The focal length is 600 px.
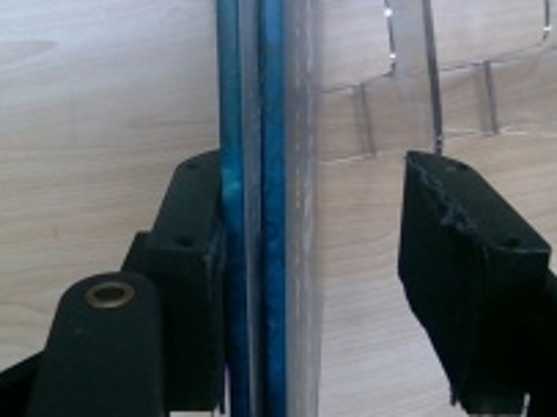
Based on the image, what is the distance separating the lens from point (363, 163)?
375 millimetres

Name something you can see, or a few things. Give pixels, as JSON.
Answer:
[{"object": "clear rack", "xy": [481, 15]}]

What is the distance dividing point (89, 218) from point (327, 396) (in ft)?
0.63

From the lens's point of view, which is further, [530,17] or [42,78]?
[530,17]

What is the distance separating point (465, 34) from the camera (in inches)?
14.55

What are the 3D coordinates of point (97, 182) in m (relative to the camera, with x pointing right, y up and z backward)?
(-0.110, 0.016, -0.359)

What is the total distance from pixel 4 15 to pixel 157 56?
3.60 inches

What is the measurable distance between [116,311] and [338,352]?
0.34m

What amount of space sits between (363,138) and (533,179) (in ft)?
0.38

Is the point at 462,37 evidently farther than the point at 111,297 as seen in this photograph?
Yes

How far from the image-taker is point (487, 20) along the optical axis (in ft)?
1.21

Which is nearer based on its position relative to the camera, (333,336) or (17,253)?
(17,253)

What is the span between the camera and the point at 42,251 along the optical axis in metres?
0.36

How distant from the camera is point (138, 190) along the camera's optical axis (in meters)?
0.36

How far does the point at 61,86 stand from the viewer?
348mm

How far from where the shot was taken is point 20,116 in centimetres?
34.8

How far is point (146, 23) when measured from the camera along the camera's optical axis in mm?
348

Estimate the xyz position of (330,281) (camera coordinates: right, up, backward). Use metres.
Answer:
(0.033, -0.046, -0.385)
